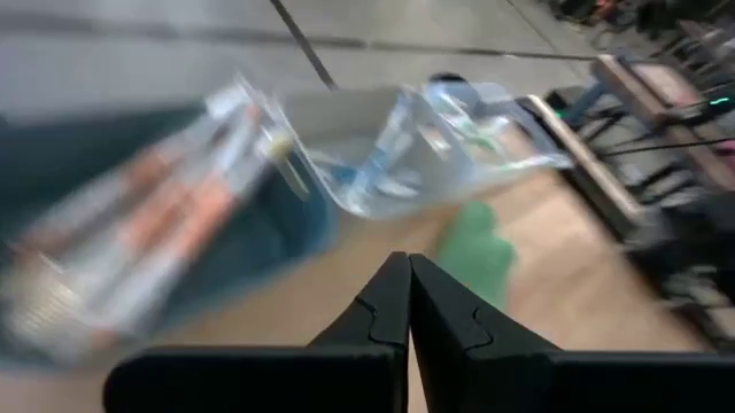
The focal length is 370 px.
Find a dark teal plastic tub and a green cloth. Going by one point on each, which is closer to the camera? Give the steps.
Dark teal plastic tub: pixel (54, 154), depth ≈ 22.6 cm
Green cloth: pixel (476, 254), depth ≈ 41.1 cm
Depths: 22.6 < 41.1
Closer to the camera: dark teal plastic tub
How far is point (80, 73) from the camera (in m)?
1.310
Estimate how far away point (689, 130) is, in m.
1.386
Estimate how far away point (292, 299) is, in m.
0.310
